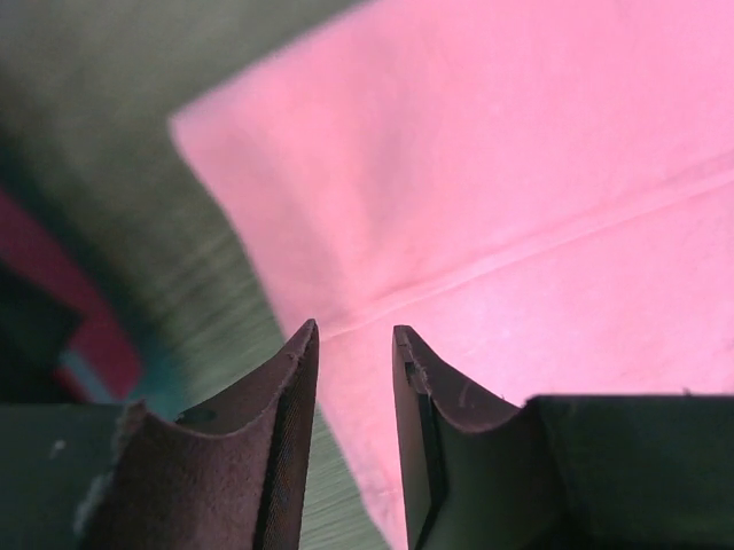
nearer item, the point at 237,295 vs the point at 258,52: The point at 258,52.
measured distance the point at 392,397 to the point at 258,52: 176 millimetres.
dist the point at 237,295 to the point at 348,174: 87 millimetres.
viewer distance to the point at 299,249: 220 millimetres.
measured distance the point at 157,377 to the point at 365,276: 129 millimetres.
